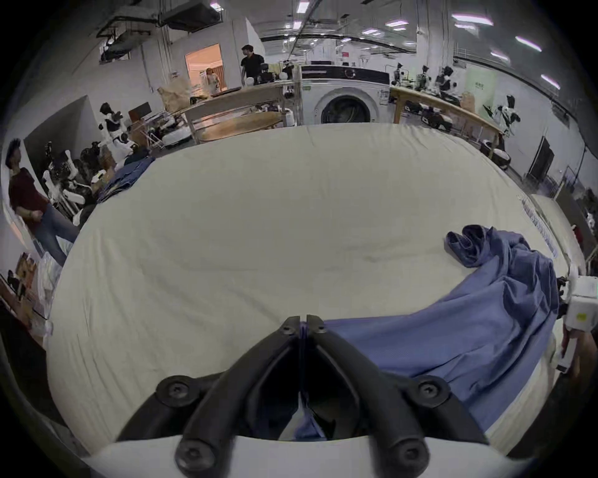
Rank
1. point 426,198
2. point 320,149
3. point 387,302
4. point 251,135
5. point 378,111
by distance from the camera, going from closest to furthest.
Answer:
point 387,302, point 426,198, point 320,149, point 251,135, point 378,111

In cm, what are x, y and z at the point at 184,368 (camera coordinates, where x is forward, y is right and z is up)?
(14.3, -13.6, -15.3)

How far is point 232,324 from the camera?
18.2cm

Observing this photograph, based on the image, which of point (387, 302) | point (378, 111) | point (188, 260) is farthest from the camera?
point (378, 111)

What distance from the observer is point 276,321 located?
0.603ft

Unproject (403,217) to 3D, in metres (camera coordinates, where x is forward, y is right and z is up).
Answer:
(0.270, 0.179, 0.039)

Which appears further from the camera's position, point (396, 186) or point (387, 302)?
point (396, 186)

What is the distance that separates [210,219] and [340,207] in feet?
0.76

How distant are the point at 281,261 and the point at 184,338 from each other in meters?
0.16

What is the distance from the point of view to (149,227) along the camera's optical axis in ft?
0.98

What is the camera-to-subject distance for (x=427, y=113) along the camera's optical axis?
2554mm

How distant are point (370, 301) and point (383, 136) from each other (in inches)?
23.27

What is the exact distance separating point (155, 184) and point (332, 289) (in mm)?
597

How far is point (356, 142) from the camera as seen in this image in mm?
482

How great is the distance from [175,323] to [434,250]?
386 millimetres

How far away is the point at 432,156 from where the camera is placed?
1.396 feet

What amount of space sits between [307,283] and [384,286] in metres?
0.10

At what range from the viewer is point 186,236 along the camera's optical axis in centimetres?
27.3

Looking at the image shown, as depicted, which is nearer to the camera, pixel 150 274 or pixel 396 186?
pixel 150 274

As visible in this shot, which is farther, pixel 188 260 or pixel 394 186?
pixel 394 186

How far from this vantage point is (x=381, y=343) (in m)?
0.14

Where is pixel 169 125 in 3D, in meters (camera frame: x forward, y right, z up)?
(2.208, -2.355, 2.084)

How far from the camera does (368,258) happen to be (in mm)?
227
